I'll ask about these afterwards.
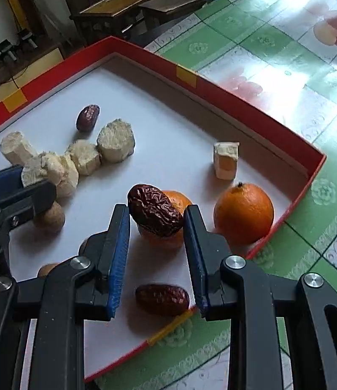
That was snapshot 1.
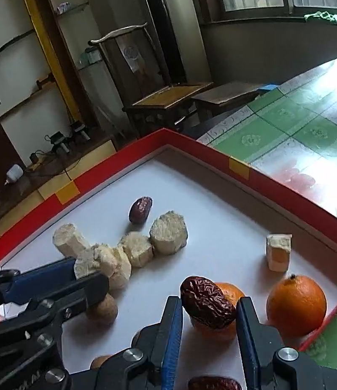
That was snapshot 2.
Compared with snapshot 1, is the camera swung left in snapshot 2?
yes
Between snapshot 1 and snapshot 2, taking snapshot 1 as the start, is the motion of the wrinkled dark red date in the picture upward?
no
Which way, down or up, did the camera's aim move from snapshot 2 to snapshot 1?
down
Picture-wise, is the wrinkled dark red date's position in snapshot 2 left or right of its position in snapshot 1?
right
